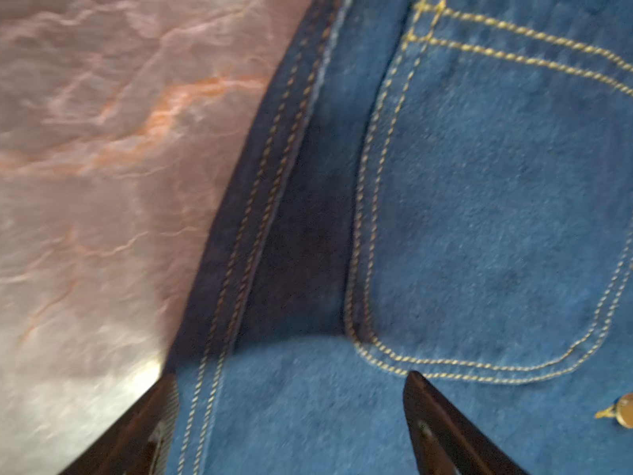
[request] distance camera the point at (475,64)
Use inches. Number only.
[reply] 3.7
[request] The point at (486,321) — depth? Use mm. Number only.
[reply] 117
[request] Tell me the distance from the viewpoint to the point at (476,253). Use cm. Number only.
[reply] 11.0
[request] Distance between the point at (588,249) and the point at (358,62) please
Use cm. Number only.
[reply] 11.1
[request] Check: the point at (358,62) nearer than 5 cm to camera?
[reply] No
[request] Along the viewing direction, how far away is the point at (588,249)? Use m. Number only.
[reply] 0.115
